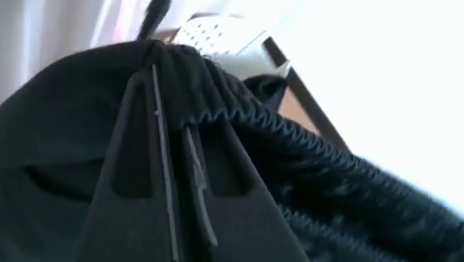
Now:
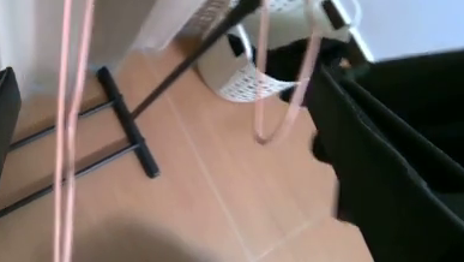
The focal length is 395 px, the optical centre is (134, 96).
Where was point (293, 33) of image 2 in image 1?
[242, 74]
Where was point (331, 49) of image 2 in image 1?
[273, 85]
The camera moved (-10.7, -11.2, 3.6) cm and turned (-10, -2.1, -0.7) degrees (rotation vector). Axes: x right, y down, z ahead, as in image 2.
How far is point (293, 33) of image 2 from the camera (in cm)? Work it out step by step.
Match in image 1: (242, 74)
Lens distortion: small
With the camera's turn undone = (242, 74) rotated by (10, 2.1, 0.7) degrees = (261, 4)
Parallax in x = 261 - 293 = -32 px
Pixels from centre = 261 - 134 = 127 px
Depth = (focal length × move right - pixels from centre × move ahead) / parallax = (395 × (-10.7) - 127 × 3.6) / (-32) = (-4226.5 - 457.2) / (-32) = -4683.7 / (-32) = 146.4 cm
